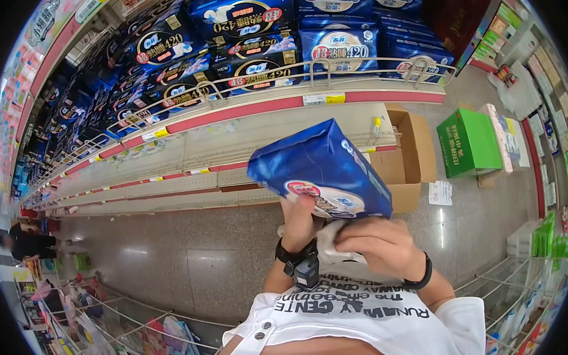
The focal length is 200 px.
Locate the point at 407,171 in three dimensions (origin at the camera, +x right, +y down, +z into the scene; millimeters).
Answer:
(938, -48, 1298)

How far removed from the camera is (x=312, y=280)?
246 millimetres

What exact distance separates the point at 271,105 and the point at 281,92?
1.27 inches

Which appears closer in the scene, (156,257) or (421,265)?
(421,265)

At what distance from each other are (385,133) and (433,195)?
1.167 m

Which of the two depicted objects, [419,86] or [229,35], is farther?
[419,86]

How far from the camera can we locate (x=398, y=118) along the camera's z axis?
51.85 inches

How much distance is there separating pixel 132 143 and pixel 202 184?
2.045 ft

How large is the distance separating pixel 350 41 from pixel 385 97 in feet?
0.438

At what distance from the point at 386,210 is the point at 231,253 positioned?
1.428 metres

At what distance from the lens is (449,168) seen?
1244 mm

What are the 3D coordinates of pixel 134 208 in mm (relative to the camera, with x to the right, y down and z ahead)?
(-1316, 268, 1358)

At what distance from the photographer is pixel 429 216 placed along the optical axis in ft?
4.172

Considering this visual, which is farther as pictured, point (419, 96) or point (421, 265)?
point (419, 96)

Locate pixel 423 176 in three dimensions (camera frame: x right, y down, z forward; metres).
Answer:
(0.942, -0.008, 1.100)

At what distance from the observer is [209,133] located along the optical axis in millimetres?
688

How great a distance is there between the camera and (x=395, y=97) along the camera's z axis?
1.097 ft

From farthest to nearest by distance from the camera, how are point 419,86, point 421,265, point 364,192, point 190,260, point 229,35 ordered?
point 190,260, point 419,86, point 229,35, point 421,265, point 364,192

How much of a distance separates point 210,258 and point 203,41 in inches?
58.82

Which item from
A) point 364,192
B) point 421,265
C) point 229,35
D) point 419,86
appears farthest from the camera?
point 419,86

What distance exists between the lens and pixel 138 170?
0.703m

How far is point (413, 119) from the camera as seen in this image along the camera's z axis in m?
1.194

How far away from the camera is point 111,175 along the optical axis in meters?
0.694
